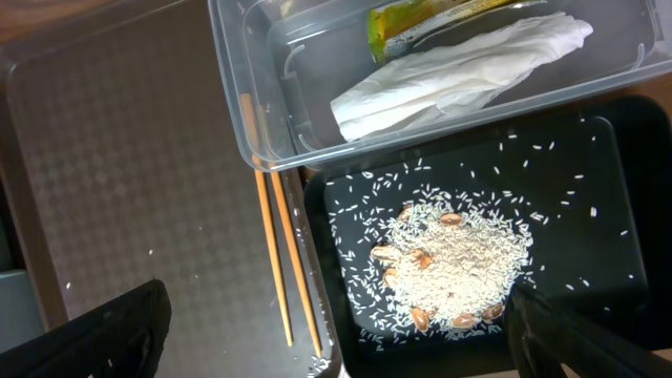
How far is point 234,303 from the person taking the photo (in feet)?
1.090

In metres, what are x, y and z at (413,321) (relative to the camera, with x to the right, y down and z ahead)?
(0.072, 0.121, 0.306)

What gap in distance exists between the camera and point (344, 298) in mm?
316

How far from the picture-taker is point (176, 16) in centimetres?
32.3

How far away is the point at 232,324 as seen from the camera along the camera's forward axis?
0.334 metres

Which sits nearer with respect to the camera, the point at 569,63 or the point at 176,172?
the point at 569,63

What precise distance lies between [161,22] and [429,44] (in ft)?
0.831

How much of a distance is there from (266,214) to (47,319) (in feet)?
0.874

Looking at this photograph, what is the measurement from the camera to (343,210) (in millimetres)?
311

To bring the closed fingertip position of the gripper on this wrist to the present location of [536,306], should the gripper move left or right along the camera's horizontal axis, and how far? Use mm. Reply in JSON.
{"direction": "right", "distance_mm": 49}

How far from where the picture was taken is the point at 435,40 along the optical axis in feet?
0.914

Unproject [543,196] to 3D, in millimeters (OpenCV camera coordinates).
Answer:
(178, 8, 285)

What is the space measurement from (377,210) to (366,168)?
1.53 inches

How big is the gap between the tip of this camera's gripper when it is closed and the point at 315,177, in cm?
21.5

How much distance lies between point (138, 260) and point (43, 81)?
0.687ft

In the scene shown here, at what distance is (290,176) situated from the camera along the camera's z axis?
12.38 inches

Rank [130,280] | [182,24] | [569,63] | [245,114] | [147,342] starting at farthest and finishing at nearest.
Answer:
[130,280] > [182,24] > [569,63] > [245,114] > [147,342]

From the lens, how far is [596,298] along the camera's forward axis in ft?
0.933

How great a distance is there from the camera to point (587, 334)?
0.066 meters

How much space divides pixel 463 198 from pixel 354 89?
0.132 meters

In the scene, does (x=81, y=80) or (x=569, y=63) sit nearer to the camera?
(x=569, y=63)

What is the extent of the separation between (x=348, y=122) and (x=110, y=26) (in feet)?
0.862

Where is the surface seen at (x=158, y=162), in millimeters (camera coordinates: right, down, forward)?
(-173, -25, 335)

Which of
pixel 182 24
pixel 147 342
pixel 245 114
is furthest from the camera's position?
pixel 182 24

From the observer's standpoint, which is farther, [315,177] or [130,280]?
[130,280]

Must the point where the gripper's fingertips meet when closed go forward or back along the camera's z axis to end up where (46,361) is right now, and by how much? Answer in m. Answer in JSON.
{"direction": "back", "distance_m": 0.038}

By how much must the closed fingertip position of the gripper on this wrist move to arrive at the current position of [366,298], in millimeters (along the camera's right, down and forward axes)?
(32, 67, 218)
